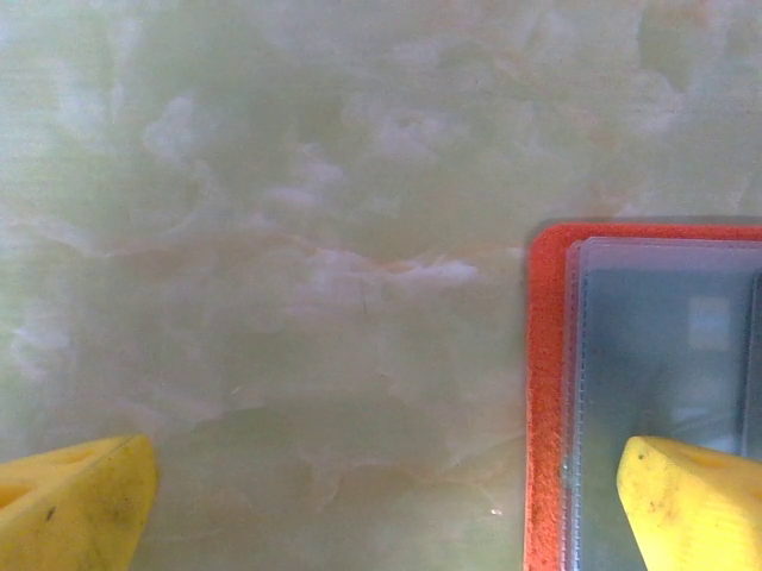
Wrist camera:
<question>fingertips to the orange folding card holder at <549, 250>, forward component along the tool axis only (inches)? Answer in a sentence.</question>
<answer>Only counting the approach direction, the orange folding card holder at <549, 250> is forward of the fingertip plane by 1.0 in.</answer>
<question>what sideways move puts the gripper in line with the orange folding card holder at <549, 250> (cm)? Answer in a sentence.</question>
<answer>In the left-right direction, the orange folding card holder at <549, 250> is displaced from the claw by 3.5 cm right.</answer>
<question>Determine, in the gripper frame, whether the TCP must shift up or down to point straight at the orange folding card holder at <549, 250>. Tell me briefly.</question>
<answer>It's up in the gripper's frame.</answer>
